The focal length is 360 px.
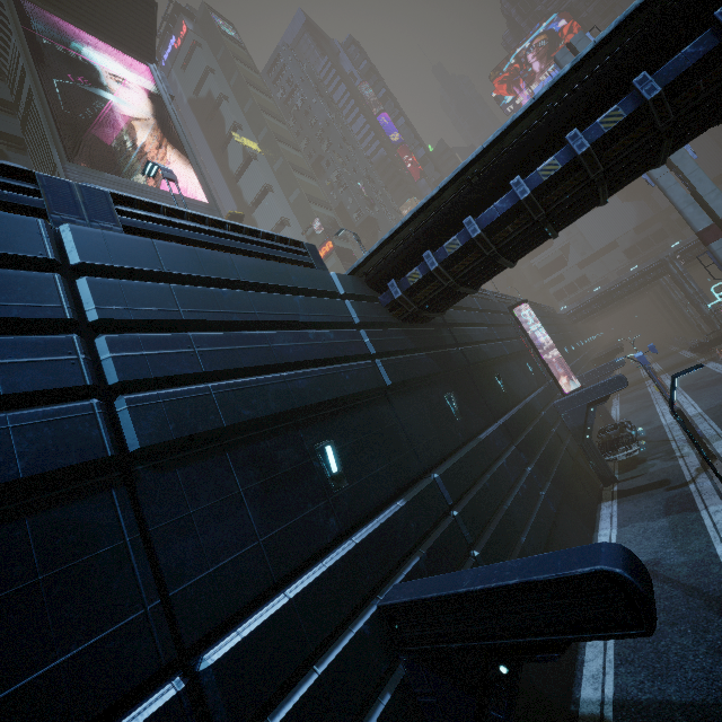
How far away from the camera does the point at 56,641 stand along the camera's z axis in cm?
333

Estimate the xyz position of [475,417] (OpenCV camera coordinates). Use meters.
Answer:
(3.94, 1.96, 12.41)

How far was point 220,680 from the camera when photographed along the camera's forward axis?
3850 millimetres

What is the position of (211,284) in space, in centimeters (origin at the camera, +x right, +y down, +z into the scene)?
(-280, -142, 675)

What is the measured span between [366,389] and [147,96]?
36.5 m

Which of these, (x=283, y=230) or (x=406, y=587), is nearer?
(x=406, y=587)

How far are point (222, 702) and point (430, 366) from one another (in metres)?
9.14

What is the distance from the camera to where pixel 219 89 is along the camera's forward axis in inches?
2152

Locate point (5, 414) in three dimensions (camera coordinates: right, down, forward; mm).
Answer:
(-3659, 551, 3711)

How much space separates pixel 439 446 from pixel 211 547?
6579 mm

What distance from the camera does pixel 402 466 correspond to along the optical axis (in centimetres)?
823

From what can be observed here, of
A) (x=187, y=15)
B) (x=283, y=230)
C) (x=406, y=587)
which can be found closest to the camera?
(x=406, y=587)

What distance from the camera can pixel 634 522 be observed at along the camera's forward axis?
14367 mm

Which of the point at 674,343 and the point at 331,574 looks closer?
the point at 331,574

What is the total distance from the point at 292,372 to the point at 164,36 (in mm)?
84488

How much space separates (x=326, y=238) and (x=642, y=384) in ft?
139

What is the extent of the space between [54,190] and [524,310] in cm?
2926

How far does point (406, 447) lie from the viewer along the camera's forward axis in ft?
28.6

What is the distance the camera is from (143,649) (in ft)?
12.2

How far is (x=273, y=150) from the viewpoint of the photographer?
53062mm

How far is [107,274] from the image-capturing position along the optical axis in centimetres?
539

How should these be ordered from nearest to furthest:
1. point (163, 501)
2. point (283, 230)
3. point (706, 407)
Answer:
point (163, 501), point (706, 407), point (283, 230)

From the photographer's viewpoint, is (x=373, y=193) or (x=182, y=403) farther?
(x=373, y=193)
